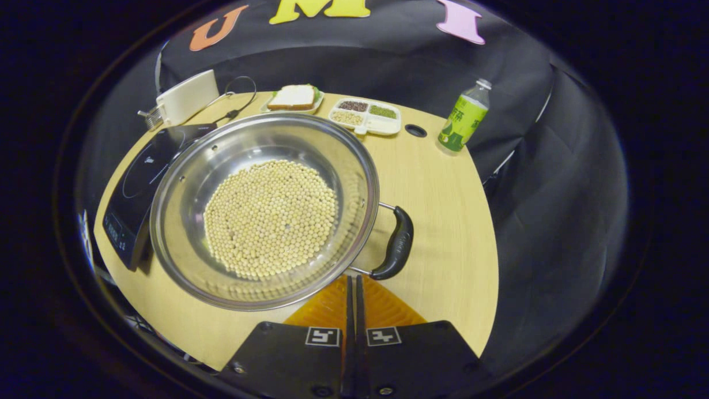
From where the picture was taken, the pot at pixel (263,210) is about 223 millimeters away.
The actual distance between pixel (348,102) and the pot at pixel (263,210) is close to 390 millimeters.
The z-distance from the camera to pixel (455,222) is 269 millimeters.
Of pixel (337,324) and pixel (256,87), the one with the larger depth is pixel (256,87).
